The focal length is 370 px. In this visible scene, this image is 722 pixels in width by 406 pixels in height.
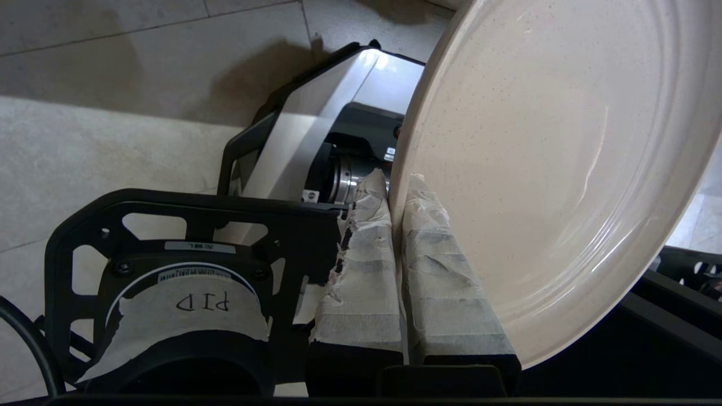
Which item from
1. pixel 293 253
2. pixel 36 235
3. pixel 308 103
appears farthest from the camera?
pixel 36 235

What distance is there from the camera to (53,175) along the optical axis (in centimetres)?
71.7

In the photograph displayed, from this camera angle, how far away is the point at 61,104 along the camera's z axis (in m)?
0.67

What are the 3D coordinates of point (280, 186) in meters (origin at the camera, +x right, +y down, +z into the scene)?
(-0.140, -0.038, 0.638)

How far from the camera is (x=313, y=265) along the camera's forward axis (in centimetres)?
24.9

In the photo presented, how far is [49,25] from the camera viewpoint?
2.018 feet

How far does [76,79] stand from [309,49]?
439mm

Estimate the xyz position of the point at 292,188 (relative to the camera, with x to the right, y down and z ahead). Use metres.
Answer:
(-0.121, -0.037, 0.646)

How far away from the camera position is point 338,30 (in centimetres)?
78.2

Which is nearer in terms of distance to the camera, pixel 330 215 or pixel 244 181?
pixel 330 215

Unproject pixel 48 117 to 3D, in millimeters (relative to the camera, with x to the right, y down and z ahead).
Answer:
(-578, -171, 671)

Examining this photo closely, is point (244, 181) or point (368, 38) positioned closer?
point (244, 181)

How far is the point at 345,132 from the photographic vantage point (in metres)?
0.64

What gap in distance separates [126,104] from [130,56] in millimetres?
89

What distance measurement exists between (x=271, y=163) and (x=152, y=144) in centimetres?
32.0

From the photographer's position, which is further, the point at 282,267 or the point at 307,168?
the point at 307,168

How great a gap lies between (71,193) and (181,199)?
721mm

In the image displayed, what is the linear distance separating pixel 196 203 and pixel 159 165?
26.17 inches

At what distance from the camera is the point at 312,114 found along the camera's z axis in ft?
1.96

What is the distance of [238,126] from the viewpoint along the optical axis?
31.51 inches

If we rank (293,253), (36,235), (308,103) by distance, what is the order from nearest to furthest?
(293,253), (308,103), (36,235)

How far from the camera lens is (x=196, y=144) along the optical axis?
0.79 metres

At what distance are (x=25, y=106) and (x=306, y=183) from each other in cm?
52.2
